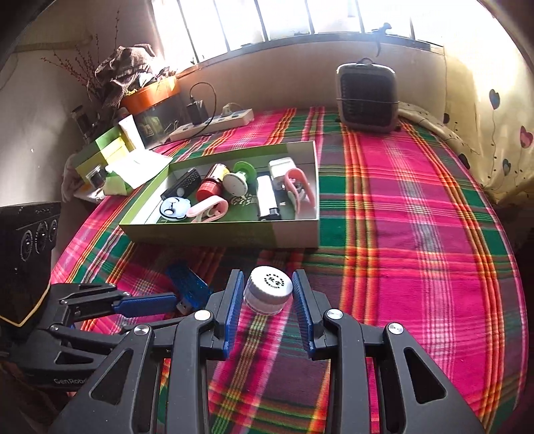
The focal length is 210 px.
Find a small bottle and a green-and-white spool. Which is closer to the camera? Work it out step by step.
Small bottle: at (267, 289), depth ≈ 10.9 cm
Green-and-white spool: at (236, 183), depth ≈ 24.0 cm
Compare the depths: 10.9 < 24.0
Closer: small bottle
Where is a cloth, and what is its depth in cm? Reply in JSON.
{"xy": [414, 249], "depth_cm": 15.0}
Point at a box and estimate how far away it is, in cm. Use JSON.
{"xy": [186, 232], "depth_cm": 19.5}
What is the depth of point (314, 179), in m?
0.247
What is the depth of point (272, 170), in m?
0.245
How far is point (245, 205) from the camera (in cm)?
24.0
